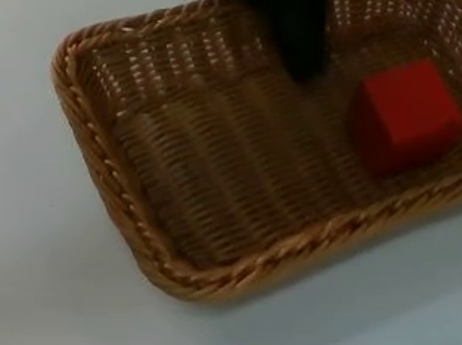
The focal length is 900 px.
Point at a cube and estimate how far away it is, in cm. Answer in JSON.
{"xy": [406, 117], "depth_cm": 53.8}
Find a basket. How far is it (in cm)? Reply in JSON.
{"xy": [183, 267], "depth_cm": 47.2}
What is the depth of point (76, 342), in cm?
50.2
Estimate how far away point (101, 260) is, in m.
0.533
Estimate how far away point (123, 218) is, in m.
0.481
